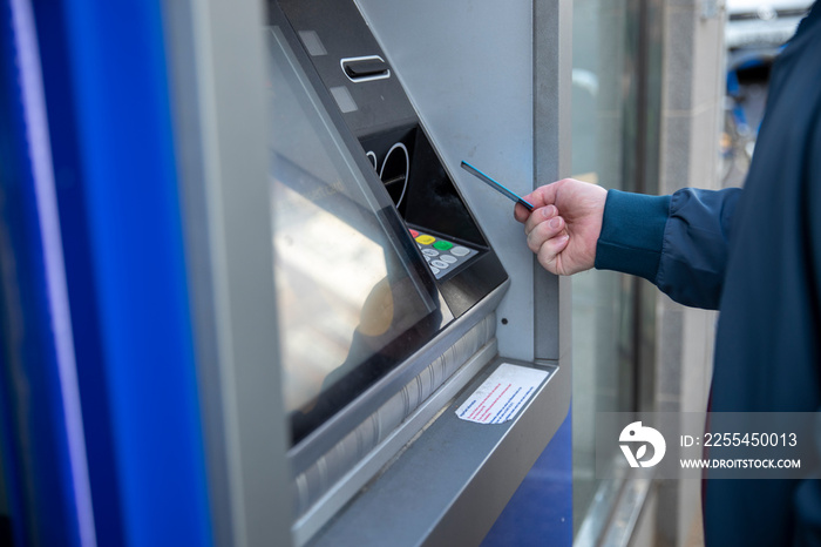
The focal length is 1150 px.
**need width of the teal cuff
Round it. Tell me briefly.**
8cm

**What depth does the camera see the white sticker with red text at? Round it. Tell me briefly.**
It's 104cm away.

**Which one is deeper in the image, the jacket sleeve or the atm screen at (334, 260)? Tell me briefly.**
The jacket sleeve is deeper.

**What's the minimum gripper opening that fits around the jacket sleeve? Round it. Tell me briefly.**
Close to 12cm.

